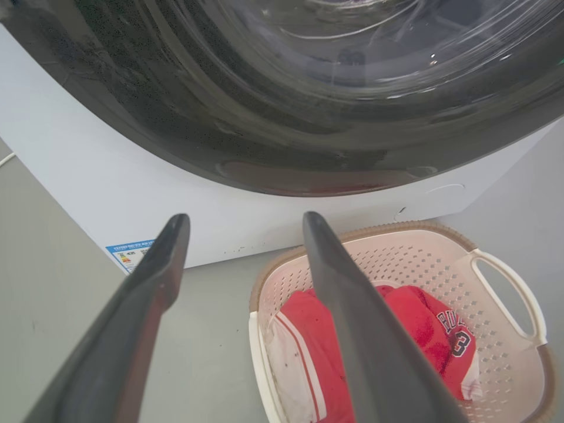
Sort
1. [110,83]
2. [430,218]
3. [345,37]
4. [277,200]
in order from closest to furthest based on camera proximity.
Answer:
1. [110,83]
2. [345,37]
3. [277,200]
4. [430,218]

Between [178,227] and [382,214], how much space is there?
44.2 cm

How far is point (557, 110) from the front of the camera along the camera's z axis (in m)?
0.281

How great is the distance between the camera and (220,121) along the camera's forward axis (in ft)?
0.689

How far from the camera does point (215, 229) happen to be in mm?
393

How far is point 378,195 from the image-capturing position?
1.418 feet

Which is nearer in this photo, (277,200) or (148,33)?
(148,33)

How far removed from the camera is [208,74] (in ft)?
0.607

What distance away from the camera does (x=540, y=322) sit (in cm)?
32.5

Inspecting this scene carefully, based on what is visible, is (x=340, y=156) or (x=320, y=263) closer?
(x=320, y=263)

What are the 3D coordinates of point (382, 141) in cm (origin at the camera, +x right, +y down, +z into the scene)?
(9.4, -6.6, 27.8)

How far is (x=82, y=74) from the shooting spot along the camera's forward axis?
15.1 cm

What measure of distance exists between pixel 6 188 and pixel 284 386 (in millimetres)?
727

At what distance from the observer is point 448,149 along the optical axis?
0.301 meters

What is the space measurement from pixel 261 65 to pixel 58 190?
0.229 meters

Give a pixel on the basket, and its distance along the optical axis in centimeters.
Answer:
(409, 258), 44.7 centimeters

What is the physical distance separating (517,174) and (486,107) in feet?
1.800

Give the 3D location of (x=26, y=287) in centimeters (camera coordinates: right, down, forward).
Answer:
(-46.1, 13.9, 47.1)
